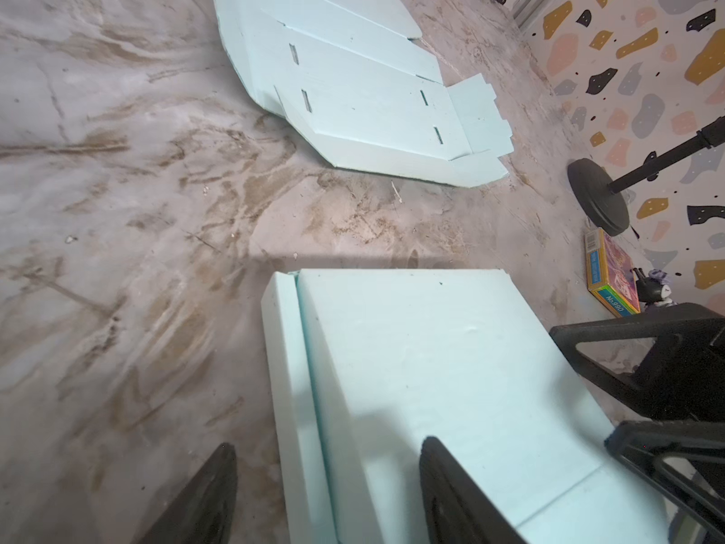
Q1. What is the forward (approach-axis) distance from the jaw tips to the box near <609, 263> in centimetres? Leave out the unit.
A1. 25.4

Q2. On which side, left or right, of the fingers is the box near <609, 263>?
A2. right

